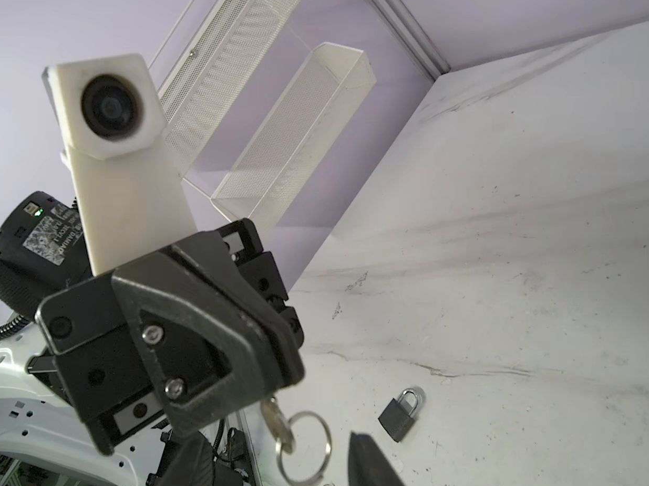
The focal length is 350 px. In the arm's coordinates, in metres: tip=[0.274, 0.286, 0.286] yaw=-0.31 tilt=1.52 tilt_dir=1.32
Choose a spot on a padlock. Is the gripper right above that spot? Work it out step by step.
Padlock: at (398, 416)
Going straight down, the gripper lands: below the picture
Gap right in the picture ≈ -0.091 m
Gap up in the picture ≈ 0.178 m
Picture right, in the arm's axes = (cos(yaw), sin(yaw)) = (cos(-0.31), sin(-0.31)) = (0.952, -0.305)
Picture up, in the arm's axes = (-sin(yaw), cos(yaw)) = (0.305, 0.952)
Move = gap right · picture right + gap up · picture up = -0.091 · (0.952, -0.305) + 0.178 · (0.305, 0.952) = (-0.032, 0.197) m
New position = tip + move = (0.274, 0.286) + (-0.032, 0.197) = (0.242, 0.483) m
Length of the move = √((-0.032)² + 0.197²) = 0.200 m
Lined up (within 0.02 m)? 0.200 ≥ 0.02, so no
